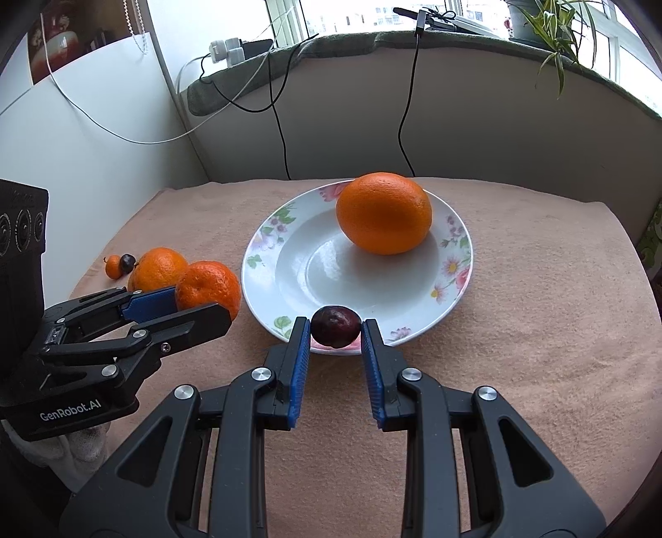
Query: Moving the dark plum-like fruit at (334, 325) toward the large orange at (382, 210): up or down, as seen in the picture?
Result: up
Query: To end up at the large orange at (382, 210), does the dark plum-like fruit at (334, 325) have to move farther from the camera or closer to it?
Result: farther
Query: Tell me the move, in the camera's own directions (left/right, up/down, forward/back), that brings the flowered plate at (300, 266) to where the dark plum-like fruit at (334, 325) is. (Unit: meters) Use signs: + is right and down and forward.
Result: (0.028, 0.026, -0.100)
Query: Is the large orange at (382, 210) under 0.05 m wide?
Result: No.
